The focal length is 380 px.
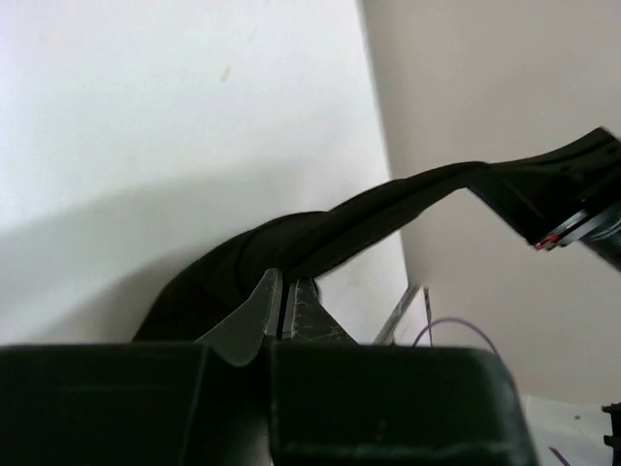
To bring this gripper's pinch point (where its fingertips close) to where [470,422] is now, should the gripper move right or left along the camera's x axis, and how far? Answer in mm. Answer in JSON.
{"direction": "right", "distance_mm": 19}

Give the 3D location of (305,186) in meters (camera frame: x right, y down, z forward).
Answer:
(0.003, -0.067, 0.516)

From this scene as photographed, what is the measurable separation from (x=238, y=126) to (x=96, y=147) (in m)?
0.160

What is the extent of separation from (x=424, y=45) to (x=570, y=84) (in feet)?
0.834

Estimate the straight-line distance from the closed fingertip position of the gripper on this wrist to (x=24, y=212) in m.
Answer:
0.206

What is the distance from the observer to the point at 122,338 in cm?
30.3

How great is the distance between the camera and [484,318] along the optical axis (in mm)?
869

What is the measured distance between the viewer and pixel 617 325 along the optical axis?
2.381 ft

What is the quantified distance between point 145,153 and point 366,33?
53.1 cm

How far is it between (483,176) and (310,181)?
246 mm

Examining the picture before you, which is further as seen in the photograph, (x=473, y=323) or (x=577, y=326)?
(x=473, y=323)

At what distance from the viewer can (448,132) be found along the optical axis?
74.9cm

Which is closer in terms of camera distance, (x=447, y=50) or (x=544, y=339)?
(x=447, y=50)

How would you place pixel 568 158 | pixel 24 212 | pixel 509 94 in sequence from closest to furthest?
pixel 24 212 → pixel 568 158 → pixel 509 94

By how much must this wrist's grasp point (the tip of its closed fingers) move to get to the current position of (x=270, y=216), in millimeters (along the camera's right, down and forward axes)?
(-34, -41, 306)

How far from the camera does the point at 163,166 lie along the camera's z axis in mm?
335

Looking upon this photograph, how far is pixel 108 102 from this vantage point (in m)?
0.294

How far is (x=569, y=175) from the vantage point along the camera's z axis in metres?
0.310

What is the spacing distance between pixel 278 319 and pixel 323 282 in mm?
463

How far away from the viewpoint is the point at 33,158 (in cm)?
25.2

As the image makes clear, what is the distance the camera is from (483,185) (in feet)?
1.101

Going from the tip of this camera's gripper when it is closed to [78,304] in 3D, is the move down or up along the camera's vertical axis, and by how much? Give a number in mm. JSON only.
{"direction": "down", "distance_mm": 33}

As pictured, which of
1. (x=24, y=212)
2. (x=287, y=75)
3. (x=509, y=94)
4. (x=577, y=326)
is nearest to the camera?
(x=24, y=212)

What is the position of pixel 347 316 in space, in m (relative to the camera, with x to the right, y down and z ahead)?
(0.072, 0.129, 0.615)

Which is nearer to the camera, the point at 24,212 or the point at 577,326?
the point at 24,212

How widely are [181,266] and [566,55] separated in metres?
0.673

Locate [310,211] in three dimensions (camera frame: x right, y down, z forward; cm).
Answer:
(1.0, -3.5, 52.6)
